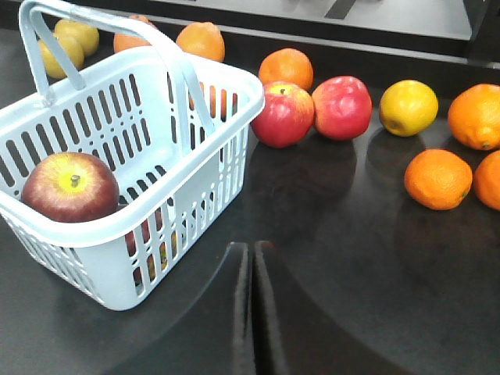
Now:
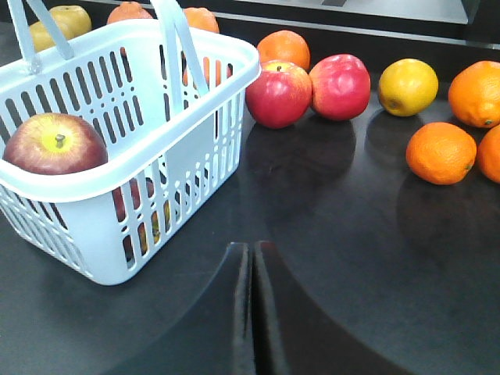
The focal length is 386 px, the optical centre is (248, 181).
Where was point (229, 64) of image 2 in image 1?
[234, 94]
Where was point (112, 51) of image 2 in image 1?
[121, 79]
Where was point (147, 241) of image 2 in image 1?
[155, 268]
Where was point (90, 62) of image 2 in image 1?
[100, 90]
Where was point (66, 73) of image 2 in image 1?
[78, 103]
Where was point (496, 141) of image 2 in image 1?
[492, 168]
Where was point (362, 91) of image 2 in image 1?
[363, 113]
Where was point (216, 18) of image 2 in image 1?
[222, 32]
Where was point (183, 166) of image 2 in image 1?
[190, 198]
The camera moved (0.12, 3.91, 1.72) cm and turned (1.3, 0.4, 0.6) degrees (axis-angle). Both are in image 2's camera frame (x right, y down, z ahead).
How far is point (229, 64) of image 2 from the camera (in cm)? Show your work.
Same point in image 1: (234, 94)
Lens distortion: small
Without the rotation = (234, 94) rotated by (-1.3, -0.4, -0.6) degrees = (231, 103)
Parallax in y = 103 - 64 = 39 px
Pixels from centre = 103 - 181 = -78 px
Depth = (focal length * move down - pixels from centre * move ahead) / parallax = (386 * 3.91 - (-78) * 1.72) / 39 = (1509.26 - (-134.16)) / 39 = 1643.42 / 39 = 42.1 cm
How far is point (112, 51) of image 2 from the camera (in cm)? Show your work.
Same point in image 1: (121, 79)
Lens distortion: small
Without the rotation = (121, 79) rotated by (-1.3, -0.4, -0.6) degrees = (118, 89)
Parallax in y = 89 - 51 = 38 px
Pixels from centre = 89 - 181 = -92 px
Depth = (focal length * move down - pixels from centre * move ahead) / parallax = (386 * 3.91 - (-92) * 1.72) / 38 = (1509.26 - (-158.24)) / 38 = 1667.5 / 38 = 43.9 cm
